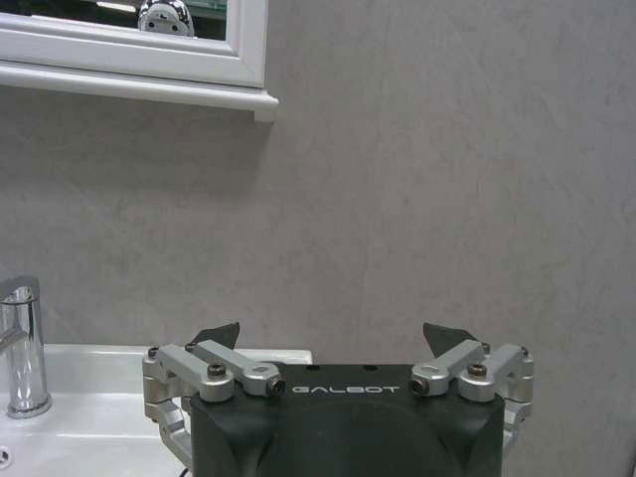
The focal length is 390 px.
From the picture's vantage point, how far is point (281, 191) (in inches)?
23.85

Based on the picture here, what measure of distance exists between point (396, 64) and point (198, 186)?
36.0 centimetres

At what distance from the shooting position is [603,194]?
0.688 meters

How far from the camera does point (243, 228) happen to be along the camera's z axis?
0.607 meters

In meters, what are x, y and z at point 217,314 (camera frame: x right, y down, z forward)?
(-0.151, 0.119, 0.623)

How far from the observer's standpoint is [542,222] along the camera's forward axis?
679 mm

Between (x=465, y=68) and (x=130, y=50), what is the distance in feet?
1.618

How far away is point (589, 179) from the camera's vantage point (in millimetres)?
680

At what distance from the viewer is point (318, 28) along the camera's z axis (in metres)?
0.575

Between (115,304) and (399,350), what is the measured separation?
1.564 ft

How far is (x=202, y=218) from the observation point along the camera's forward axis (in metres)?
0.596

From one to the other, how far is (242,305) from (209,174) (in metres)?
0.214

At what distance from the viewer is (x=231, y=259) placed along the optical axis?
2.007 ft

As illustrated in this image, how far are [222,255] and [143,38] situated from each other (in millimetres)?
311

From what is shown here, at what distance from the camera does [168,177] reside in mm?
580

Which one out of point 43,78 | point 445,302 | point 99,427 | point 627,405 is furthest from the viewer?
point 627,405

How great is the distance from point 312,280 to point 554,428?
580mm

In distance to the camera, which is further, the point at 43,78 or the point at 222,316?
the point at 222,316

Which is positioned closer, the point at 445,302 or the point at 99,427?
the point at 99,427

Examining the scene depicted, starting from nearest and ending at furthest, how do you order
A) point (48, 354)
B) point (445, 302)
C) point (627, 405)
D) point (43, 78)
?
point (43, 78), point (48, 354), point (445, 302), point (627, 405)

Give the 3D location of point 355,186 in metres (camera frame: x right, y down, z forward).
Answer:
(0.071, -0.087, 0.621)

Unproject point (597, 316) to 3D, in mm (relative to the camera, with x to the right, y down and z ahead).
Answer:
(549, 145, 726)

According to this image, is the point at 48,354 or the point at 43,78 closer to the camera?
the point at 43,78
